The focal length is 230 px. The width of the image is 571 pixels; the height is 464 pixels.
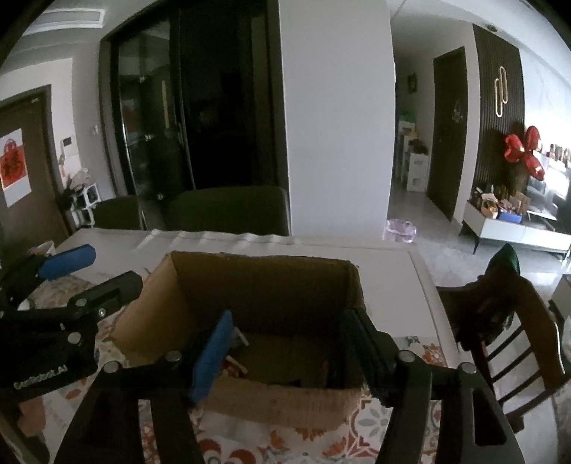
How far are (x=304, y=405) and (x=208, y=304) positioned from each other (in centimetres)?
21.0

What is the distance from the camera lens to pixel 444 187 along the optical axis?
92.41 inches

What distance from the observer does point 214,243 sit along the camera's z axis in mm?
583

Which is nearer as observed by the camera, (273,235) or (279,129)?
(273,235)

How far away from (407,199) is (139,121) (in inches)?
123.35

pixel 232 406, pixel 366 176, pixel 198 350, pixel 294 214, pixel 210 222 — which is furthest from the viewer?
pixel 294 214

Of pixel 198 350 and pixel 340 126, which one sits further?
pixel 340 126

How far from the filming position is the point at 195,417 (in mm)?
202

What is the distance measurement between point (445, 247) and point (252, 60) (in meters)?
2.15

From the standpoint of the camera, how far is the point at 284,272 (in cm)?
25.0

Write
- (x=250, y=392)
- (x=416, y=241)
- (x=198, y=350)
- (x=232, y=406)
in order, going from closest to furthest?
(x=198, y=350) < (x=250, y=392) < (x=232, y=406) < (x=416, y=241)

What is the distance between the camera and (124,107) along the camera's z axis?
1320 mm

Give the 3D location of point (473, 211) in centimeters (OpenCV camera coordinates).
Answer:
(173.7, -22.9, 159.3)

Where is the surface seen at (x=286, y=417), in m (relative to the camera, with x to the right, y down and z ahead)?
(0.000, 0.171, 0.161)

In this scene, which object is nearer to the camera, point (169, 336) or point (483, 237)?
point (169, 336)

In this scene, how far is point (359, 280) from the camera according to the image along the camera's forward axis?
0.21 meters

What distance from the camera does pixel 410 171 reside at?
2.88 m

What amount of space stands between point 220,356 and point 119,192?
2.14 meters

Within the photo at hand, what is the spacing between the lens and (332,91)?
1015 millimetres

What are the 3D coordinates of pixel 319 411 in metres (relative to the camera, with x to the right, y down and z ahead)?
(0.026, 0.138, 0.136)

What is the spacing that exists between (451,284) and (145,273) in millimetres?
1783

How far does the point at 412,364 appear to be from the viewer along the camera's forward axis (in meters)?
0.06

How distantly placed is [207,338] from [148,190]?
199.7 centimetres
